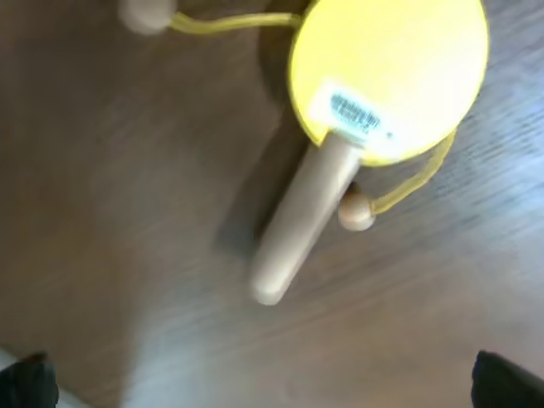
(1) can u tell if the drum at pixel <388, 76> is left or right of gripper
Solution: Pretty sure it's right.
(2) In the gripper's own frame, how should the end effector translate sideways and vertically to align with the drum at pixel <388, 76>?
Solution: Go 33 millimetres to the right and 63 millimetres up.
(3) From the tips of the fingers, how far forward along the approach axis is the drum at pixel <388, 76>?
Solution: I'd say 35 millimetres.
